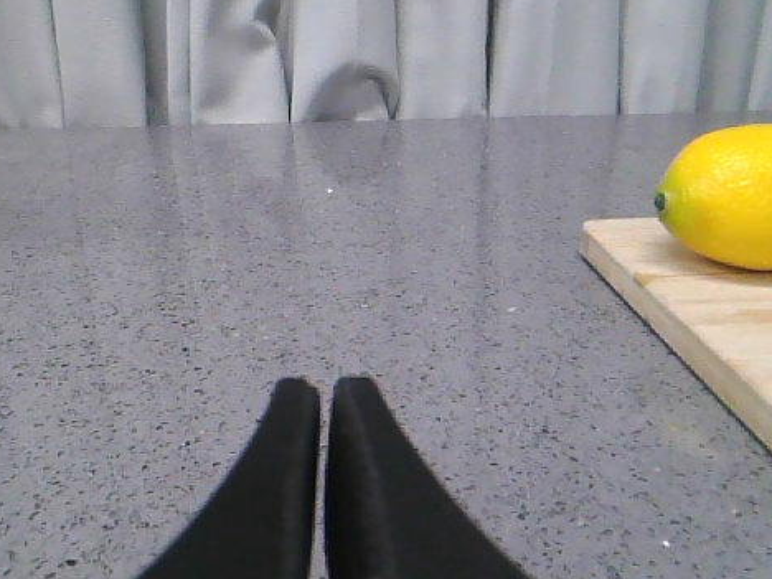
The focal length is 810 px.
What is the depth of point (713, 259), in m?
0.35
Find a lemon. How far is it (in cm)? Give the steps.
Pixel: (756, 197)
Edge pixels: (753, 124), (753, 268)
Apparent span = 268 − 124 = 144 px
Physical span ≈ 6.2 cm
Distance from the camera = focal length × physical span ÷ apparent span = 810 × 6.2 ÷ 144 = 34.9 cm
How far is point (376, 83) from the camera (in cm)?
72.8
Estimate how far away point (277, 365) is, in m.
0.33
